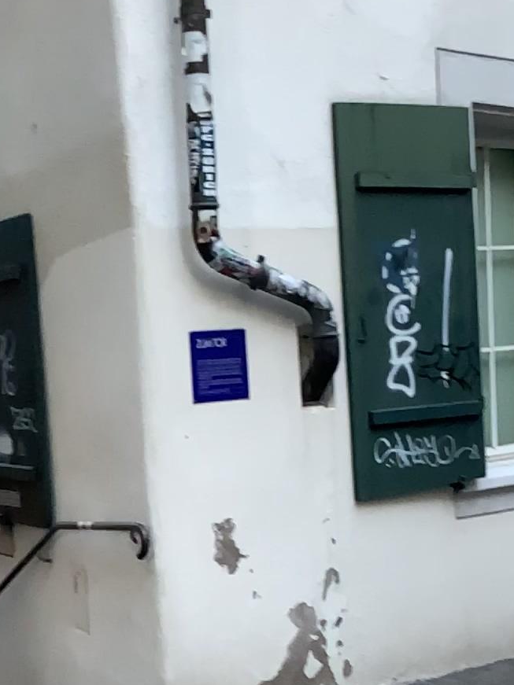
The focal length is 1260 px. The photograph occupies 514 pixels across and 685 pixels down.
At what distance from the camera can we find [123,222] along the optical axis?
15.9 feet

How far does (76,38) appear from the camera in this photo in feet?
16.6

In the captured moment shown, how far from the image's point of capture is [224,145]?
4.88 m

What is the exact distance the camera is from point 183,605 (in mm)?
4747

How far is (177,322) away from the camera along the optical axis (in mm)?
4827

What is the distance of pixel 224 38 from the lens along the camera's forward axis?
4.90m

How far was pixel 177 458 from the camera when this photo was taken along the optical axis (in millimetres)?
4787
